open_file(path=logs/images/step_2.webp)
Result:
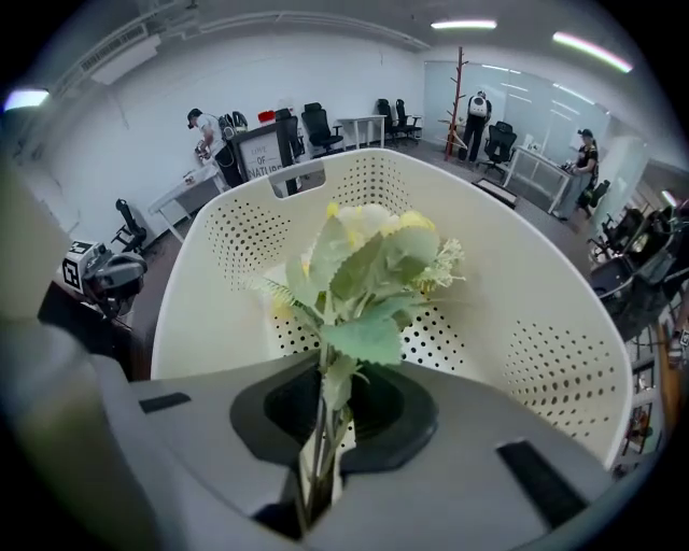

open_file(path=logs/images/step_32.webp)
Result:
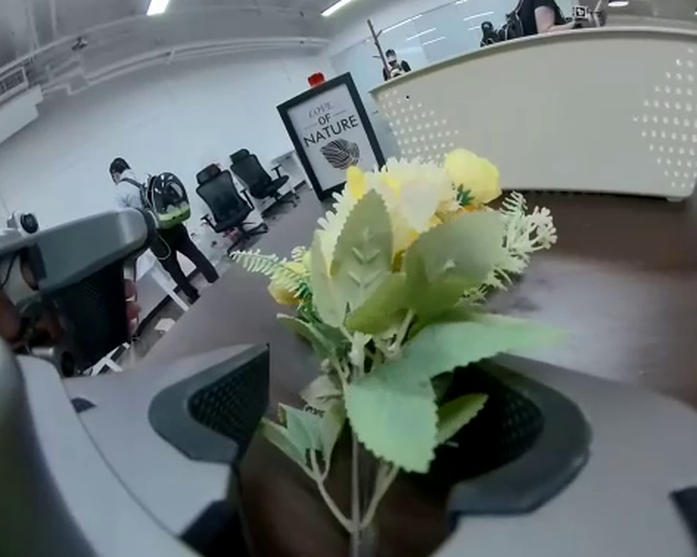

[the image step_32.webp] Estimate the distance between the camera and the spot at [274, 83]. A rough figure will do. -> 128 inches.
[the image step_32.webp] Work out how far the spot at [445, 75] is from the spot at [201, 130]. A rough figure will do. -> 157 inches.
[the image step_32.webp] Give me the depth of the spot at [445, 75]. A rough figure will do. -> 5 inches.
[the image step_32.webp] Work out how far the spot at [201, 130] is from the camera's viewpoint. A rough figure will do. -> 103 inches.
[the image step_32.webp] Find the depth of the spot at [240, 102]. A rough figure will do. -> 115 inches.
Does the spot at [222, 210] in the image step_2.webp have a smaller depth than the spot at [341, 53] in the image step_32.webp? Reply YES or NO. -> YES.
